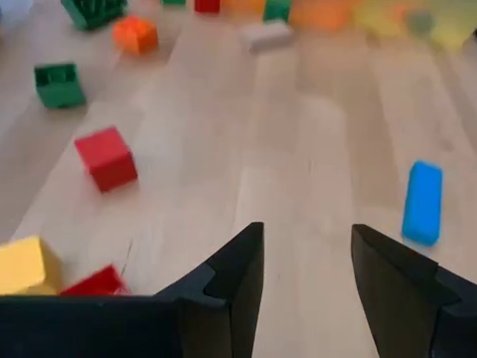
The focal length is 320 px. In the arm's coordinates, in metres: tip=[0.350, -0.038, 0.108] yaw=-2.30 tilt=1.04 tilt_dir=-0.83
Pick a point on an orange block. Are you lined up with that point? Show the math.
Orange block: at (135, 30)
Going straight down, the gripper lands at: (258, 330)
Error right in the picture ≈ -0.137 m
Error up in the picture ≈ 0.275 m
Picture right, in the arm's axes = (cos(yaw), sin(yaw)) = (cos(-2.30), sin(-2.30)) = (-0.666, -0.746)
Picture up, in the arm's axes = (-sin(yaw), cos(yaw)) = (0.746, -0.666)
Move = error right · picture right + error up · picture up = -0.137 · (-0.666, -0.746) + 0.275 · (0.746, -0.666) = (0.296, -0.081) m
Goal = tip + move = (0.350, -0.038) + (0.296, -0.081) = (0.646, -0.119) m
Length of the move = √(0.296² + (-0.081)²) = 0.307 m
Lined up (within 0.02 m)? 0.307 ≥ 0.02, so no
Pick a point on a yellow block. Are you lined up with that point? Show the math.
Yellow block: at (16, 268)
Going straight down, the gripper lands at: (258, 330)
Error right in the picture ≈ -0.133 m
Error up in the picture ≈ 0.018 m
Picture right, in the arm's axes = (cos(yaw), sin(yaw)) = (cos(-2.30), sin(-2.30)) = (-0.666, -0.746)
Picture up, in the arm's axes = (-sin(yaw), cos(yaw)) = (0.746, -0.666)
Move = error right · picture right + error up · picture up = -0.133 · (-0.666, -0.746) + 0.018 · (0.746, -0.666) = (0.102, 0.087) m
Goal = tip + move = (0.350, -0.038) + (0.102, 0.087) = (0.452, 0.049) m
Length of the move = √(0.102² + 0.087²) = 0.134 m
Lined up (within 0.02 m)? 0.134 ≥ 0.02, so no
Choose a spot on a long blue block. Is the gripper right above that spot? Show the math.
Long blue block: at (422, 204)
Going straight down, the gripper lands at: (258, 330)
Error right in the picture ≈ 0.129 m
Error up in the picture ≈ 0.095 m
Picture right, in the arm's axes = (cos(yaw), sin(yaw)) = (cos(-2.30), sin(-2.30)) = (-0.666, -0.746)
Picture up, in the arm's axes = (-sin(yaw), cos(yaw)) = (0.746, -0.666)
Move = error right · picture right + error up · picture up = 0.129 · (-0.666, -0.746) + 0.095 · (0.746, -0.666) = (-0.015, -0.160) m
Goal = tip + move = (0.350, -0.038) + (-0.015, -0.160) = (0.335, -0.198) m
Length of the move = √((-0.015)² + (-0.160)²) = 0.161 m
Lined up (within 0.02 m)? 0.161 ≥ 0.02, so no
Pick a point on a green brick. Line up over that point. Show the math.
Green brick: at (61, 93)
Going straight down, the gripper lands at: (258, 330)
Error right in the picture ≈ -0.172 m
Error up in the picture ≈ 0.172 m
Picture right, in the arm's axes = (cos(yaw), sin(yaw)) = (cos(-2.30), sin(-2.30)) = (-0.666, -0.746)
Picture up, in the arm's axes = (-sin(yaw), cos(yaw)) = (0.746, -0.666)
Move = error right · picture right + error up · picture up = -0.172 · (-0.666, -0.746) + 0.172 · (0.746, -0.666) = (0.243, 0.014) m
Goal = tip + move = (0.350, -0.038) + (0.243, 0.014) = (0.593, -0.024) m
Length of the move = √(0.243² + 0.014²) = 0.243 m
Already lined up (within 0.02 m)? 0.243 ≥ 0.02, so no
